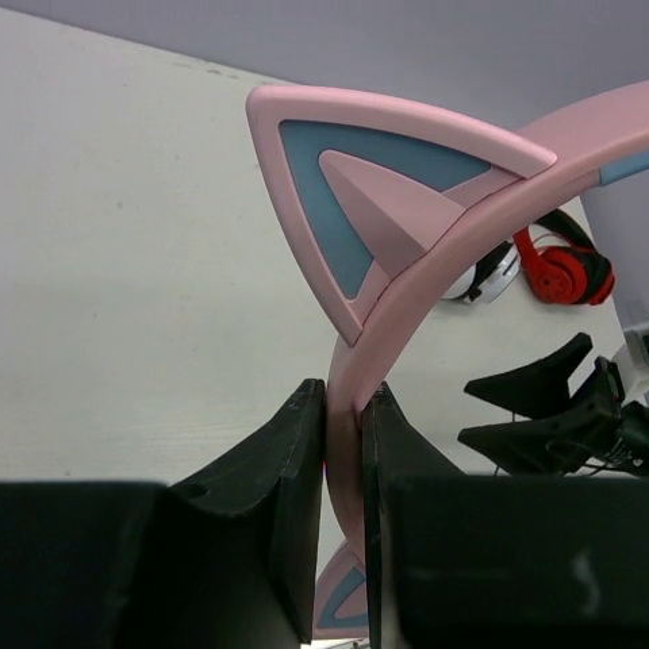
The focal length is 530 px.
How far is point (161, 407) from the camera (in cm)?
51.6
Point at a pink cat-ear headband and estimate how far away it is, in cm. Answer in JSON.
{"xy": [395, 192], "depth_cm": 10.5}
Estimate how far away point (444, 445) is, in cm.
64.9
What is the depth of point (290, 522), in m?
0.075
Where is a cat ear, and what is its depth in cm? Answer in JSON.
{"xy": [371, 175], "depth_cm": 10.4}
